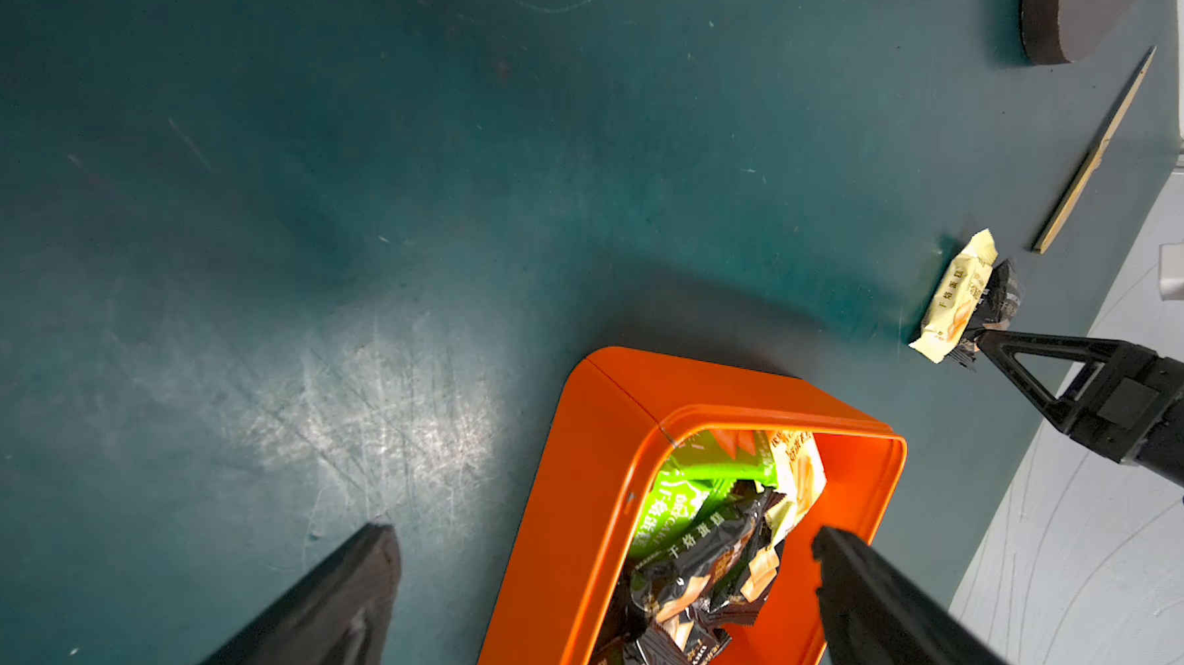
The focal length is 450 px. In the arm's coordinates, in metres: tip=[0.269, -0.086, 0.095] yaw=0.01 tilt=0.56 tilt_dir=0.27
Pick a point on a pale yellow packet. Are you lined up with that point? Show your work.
Pale yellow packet: at (964, 281)
Going straight down, the gripper lands at: (489, 385)
Error right in the picture ≈ 0.327 m
Error up in the picture ≈ -0.008 m (as if seen from straight overhead; perspective puts the point's pixel above the landing spot)
Picture right, in the arm's axes = (cos(yaw), sin(yaw)) = (cos(0.01), sin(0.01)) = (1.000, 0.010)
Picture up, in the arm's axes = (-sin(yaw), cos(yaw)) = (-0.010, 1.000)
Move = error right * picture right + error up * picture up = 0.327 * (1.000, 0.010) + (-0.008) * (-0.010, 1.000) = (0.327, -0.005) m
Target = tip + move = (0.269, -0.086) + (0.327, -0.005) = (0.596, -0.091) m
Length of the move = sqrt(0.327^2 + (-0.005)^2) = 0.327 m
Lined up (within 0.02 m)? 0.327 >= 0.02, so no
